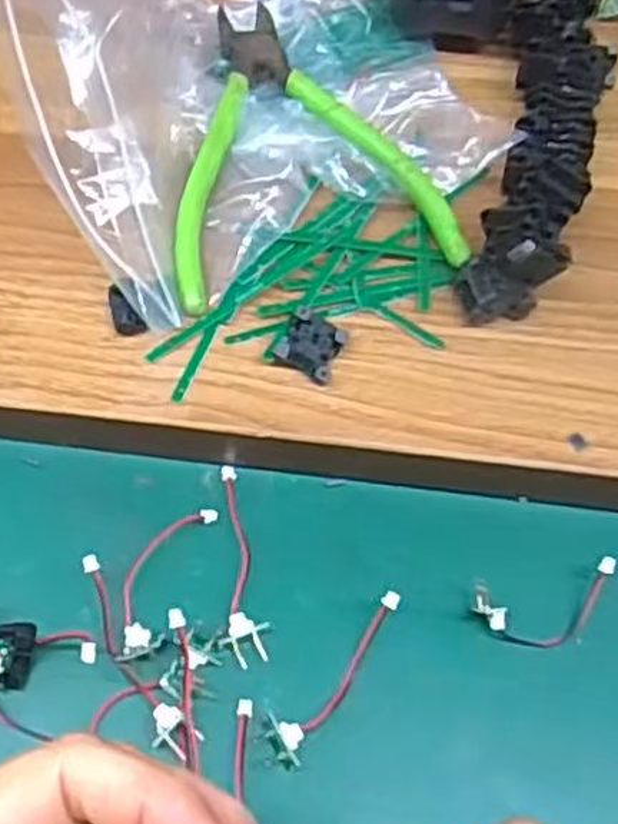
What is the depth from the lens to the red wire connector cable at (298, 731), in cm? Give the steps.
Edges: (395, 591), (277, 758)
Real size parallel to the image plane: about 6.2 cm
Apparent size = sqrt((395 - 277)^2 + (758 - 591)^2) = 204 px
Focal length: about 920 px
Depth = focal length * real size / apparent size = 920 * 6.2 / 204 = 28.0 cm
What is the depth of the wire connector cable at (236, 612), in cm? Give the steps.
Edges: (223, 465), (256, 655)
Real size parallel to the image plane: about 6.3 cm
Apparent size = sqrt((256 - 223)^2 + (655 - 465)^2) = 193 px
Depth = focal length * real size / apparent size = 920 * 6.3 / 193 = 30.0 cm
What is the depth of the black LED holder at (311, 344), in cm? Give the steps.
Edges: (267, 348), (331, 378)
Real size parallel to the image plane: about 2.4 cm
Apparent size = sqrt((331 - 267)^2 + (378 - 348)^2) = 71 px
Depth = focal length * real size / apparent size = 920 * 2.4 / 71 = 31.1 cm
